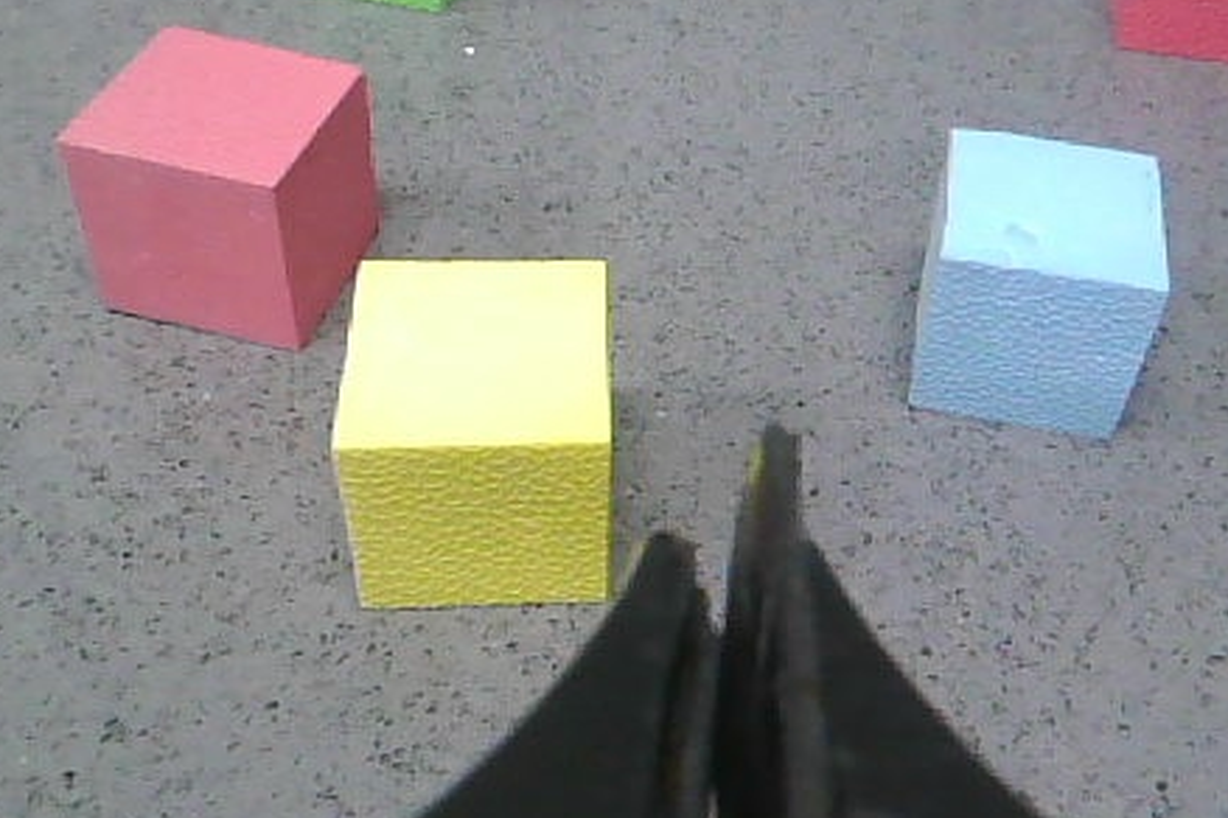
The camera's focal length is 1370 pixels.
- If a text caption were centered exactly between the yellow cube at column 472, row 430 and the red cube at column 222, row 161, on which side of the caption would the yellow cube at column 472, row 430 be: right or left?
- Right.
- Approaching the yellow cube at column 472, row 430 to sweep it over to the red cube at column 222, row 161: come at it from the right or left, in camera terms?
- Right.
